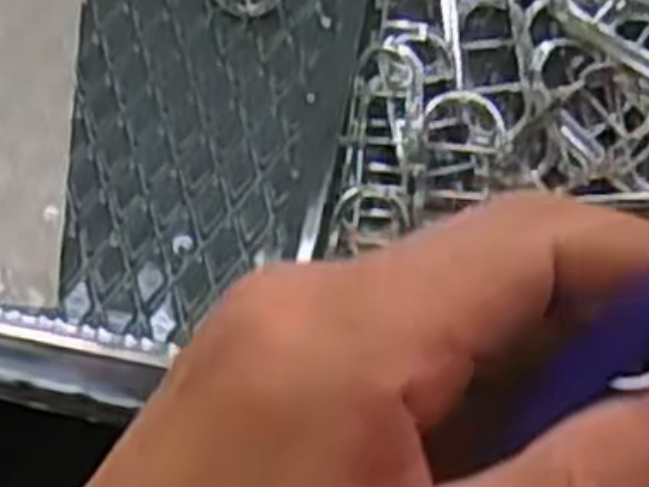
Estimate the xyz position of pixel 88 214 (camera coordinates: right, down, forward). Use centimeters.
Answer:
(-6.6, -0.8, 33.3)

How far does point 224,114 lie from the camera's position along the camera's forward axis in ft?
1.11

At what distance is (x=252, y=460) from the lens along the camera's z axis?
0.19 meters

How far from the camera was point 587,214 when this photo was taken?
20.1 cm

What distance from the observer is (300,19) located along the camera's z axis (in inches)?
13.46

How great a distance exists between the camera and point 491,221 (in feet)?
0.66

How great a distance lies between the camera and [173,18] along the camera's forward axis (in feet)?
1.12

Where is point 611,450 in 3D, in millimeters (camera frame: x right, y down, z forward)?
(40, 29, 177)

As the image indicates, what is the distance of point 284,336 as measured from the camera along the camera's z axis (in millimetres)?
188

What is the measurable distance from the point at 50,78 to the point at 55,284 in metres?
0.06

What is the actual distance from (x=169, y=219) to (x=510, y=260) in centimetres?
15.6

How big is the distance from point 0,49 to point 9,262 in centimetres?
6.1

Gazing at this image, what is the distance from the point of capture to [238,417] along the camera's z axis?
18.7 cm

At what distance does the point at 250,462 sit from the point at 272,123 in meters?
0.17

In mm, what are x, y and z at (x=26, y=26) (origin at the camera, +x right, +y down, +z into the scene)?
(-85, -62, 337)

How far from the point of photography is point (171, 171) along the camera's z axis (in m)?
0.34
